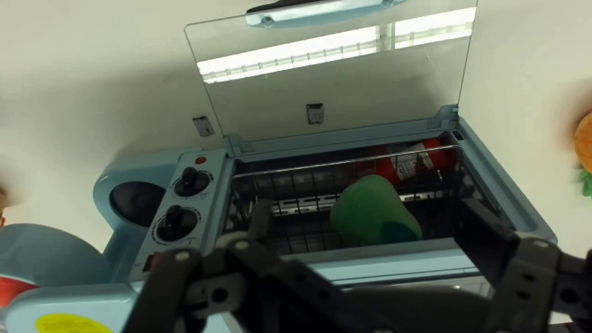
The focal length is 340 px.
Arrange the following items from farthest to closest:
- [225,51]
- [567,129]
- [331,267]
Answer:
1. [567,129]
2. [225,51]
3. [331,267]

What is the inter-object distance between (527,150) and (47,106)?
1.959 feet

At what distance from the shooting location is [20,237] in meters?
0.29

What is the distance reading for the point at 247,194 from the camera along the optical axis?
0.39 meters

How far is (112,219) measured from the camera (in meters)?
0.45

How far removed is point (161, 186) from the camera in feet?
1.31

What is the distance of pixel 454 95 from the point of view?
394 millimetres

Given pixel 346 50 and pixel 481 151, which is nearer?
pixel 481 151

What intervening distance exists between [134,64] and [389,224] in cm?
30.8

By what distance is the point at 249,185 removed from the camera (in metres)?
0.39

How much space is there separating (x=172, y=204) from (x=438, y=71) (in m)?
0.31

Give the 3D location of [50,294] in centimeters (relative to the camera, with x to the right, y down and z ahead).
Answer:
(-18.9, 9.7, 25.8)

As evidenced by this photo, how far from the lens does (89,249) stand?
32.4cm

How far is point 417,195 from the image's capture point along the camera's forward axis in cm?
39.8

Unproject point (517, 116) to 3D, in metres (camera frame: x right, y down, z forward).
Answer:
(0.268, -0.062, 0.414)

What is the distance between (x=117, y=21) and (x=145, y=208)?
0.22m

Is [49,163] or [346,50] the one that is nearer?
[346,50]

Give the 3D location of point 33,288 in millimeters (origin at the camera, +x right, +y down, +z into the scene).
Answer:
(-212, 97, 272)

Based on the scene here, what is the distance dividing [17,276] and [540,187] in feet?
2.02

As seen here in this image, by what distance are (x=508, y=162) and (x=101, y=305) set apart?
0.49m

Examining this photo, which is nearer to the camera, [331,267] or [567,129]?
[331,267]

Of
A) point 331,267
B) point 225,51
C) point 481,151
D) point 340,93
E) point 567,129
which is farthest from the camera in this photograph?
point 567,129

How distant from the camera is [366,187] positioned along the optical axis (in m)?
0.34
